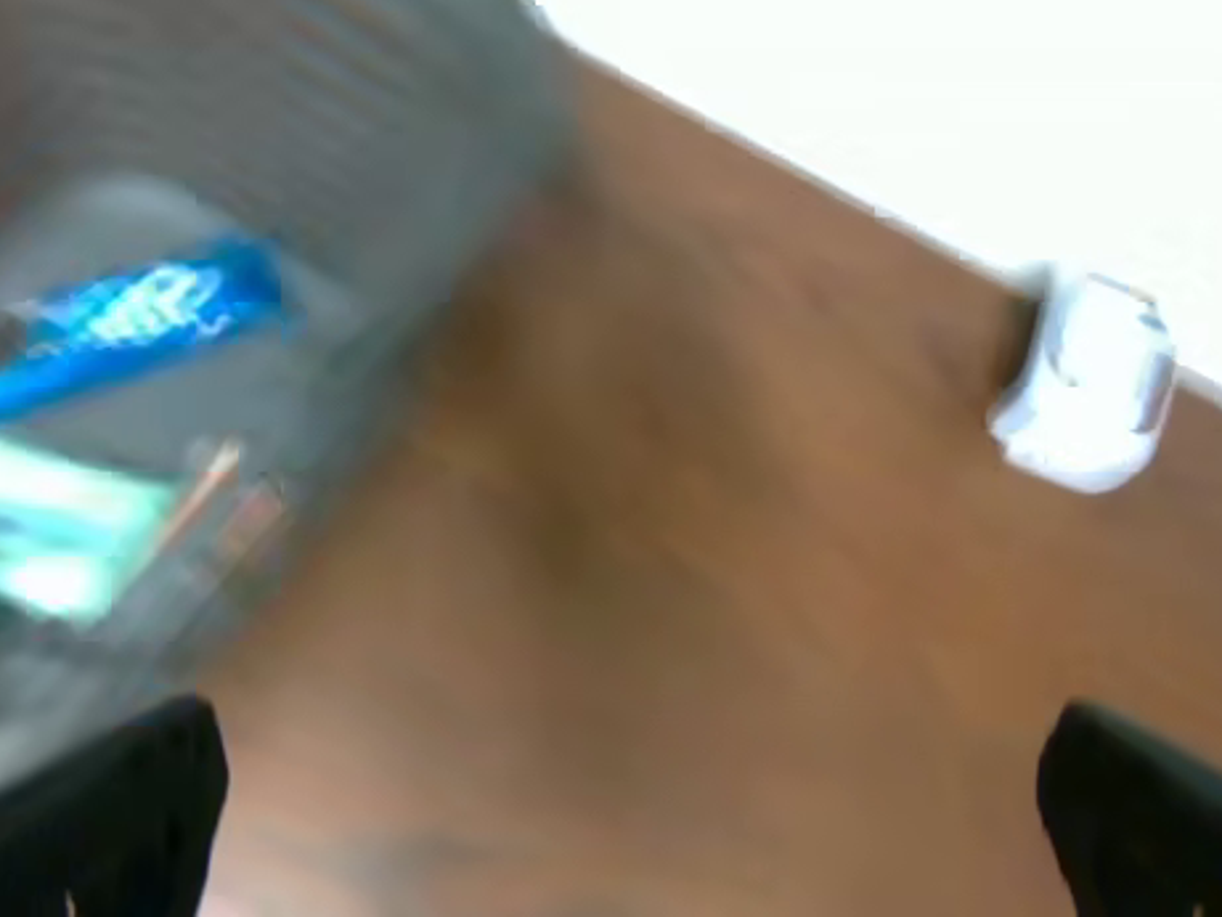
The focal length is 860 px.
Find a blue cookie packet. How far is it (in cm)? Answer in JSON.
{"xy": [99, 332], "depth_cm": 44.3}
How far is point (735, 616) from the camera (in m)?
0.552
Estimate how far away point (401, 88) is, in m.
0.429
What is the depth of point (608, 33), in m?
0.667
